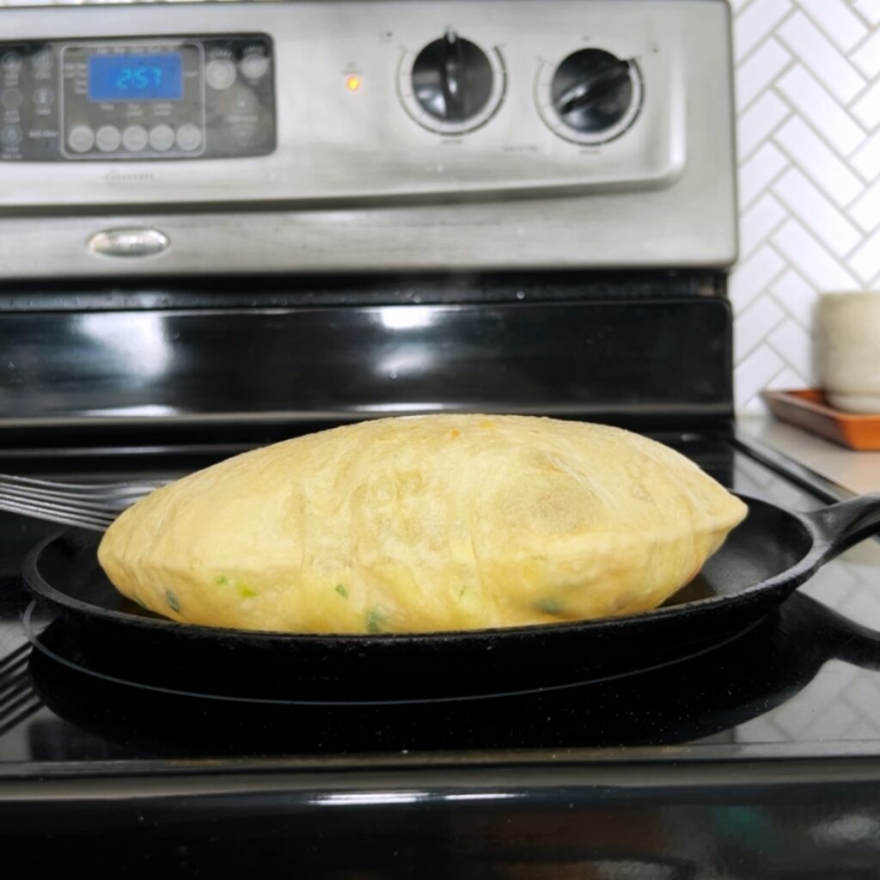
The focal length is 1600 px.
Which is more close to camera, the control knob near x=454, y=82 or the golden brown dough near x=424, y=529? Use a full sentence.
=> In the comparison between the control knob near x=454, y=82 and the golden brown dough near x=424, y=529, the closer to the camera is the golden brown dough.
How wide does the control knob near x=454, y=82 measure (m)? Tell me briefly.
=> Width-wise, the control knob near x=454, y=82 comes in at 0.049 m.
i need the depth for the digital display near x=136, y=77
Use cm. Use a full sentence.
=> From the viewpoint of this photo, the digital display near x=136, y=77 is 84.7 cm away.
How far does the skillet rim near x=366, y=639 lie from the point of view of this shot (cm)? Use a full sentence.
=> The skillet rim near x=366, y=639 appears at a camera distance of 51.4 cm.
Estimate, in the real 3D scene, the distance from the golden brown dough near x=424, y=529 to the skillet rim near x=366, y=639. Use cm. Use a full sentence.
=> Measured point to point, the golden brown dough near x=424, y=529 and the skillet rim near x=366, y=639 are 5.2 cm apart.
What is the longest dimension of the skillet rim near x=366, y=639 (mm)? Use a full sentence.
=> Physically, the skillet rim near x=366, y=639 is about 259 mm in length.
